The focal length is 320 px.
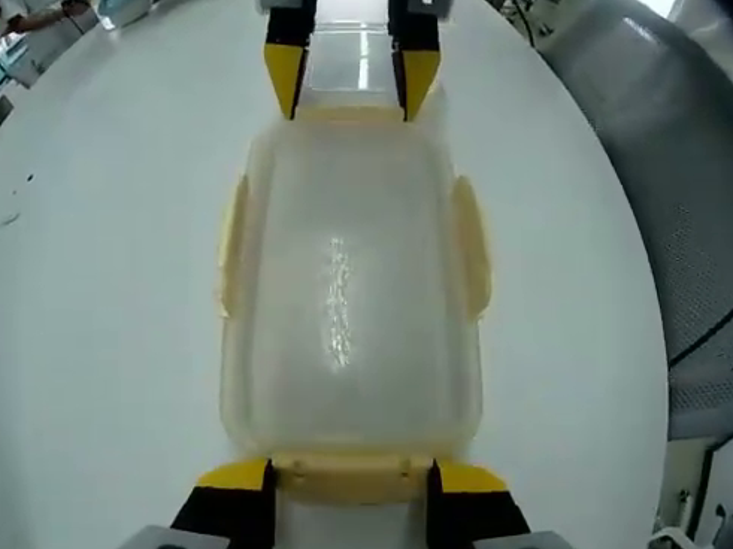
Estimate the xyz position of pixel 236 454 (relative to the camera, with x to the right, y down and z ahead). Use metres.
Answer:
(-0.059, 0.080, 0.117)

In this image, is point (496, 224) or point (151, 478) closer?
point (151, 478)

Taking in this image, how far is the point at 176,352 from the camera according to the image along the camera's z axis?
13.4cm

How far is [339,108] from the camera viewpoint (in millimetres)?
200

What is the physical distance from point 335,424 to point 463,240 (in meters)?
0.109

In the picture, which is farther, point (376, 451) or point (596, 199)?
point (596, 199)

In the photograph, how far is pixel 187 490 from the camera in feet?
0.355

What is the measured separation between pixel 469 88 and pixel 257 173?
0.607 feet

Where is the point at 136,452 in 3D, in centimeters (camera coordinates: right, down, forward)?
(-12.1, 8.9, 11.2)

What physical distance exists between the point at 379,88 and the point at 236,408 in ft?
0.763

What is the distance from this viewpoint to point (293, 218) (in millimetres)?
161

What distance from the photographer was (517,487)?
4.52 inches

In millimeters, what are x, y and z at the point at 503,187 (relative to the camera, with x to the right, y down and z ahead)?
(85, -57, 180)

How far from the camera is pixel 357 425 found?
0.392 feet

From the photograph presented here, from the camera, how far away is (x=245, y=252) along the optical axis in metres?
0.151

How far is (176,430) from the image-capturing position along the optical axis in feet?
0.392

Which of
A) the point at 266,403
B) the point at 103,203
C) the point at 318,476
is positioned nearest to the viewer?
the point at 318,476

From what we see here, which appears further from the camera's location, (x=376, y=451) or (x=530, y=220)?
(x=530, y=220)

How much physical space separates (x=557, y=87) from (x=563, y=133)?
0.097 meters

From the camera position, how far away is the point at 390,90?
0.699ft

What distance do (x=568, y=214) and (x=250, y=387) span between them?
0.213 m

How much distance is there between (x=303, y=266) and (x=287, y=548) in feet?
0.451

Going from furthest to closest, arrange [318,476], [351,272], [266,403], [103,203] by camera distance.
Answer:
[103,203] > [351,272] > [266,403] > [318,476]
